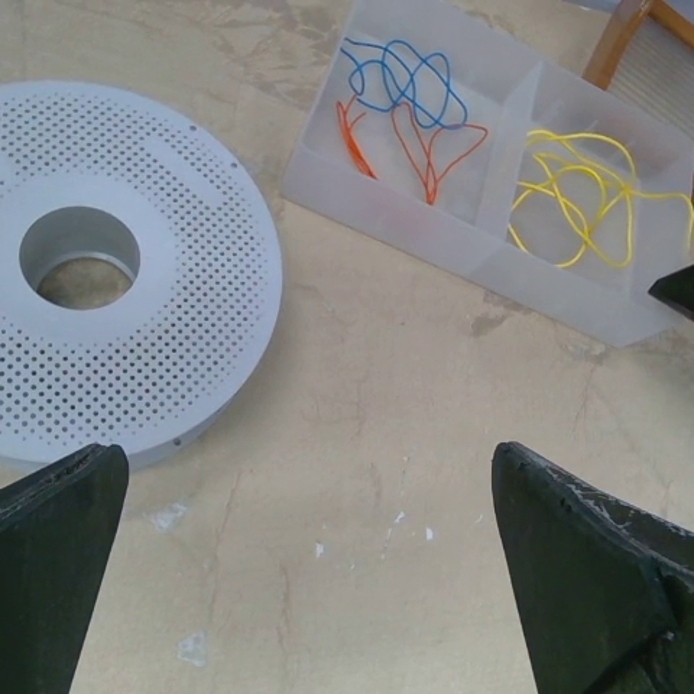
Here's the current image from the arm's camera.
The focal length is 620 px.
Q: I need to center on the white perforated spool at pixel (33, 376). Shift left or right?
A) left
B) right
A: A)
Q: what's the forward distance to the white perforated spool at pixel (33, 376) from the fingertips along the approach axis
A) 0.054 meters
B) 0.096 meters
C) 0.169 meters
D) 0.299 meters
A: B)
